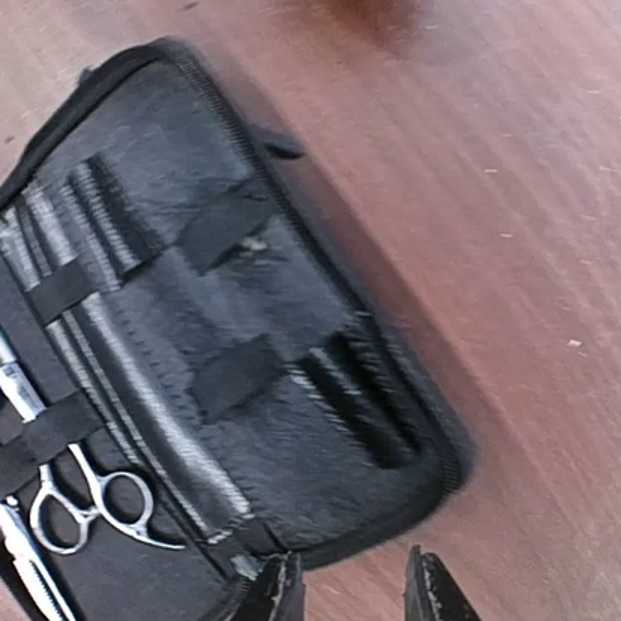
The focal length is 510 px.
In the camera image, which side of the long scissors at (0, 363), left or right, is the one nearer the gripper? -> Right.
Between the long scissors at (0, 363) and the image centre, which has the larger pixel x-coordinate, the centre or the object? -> The centre.
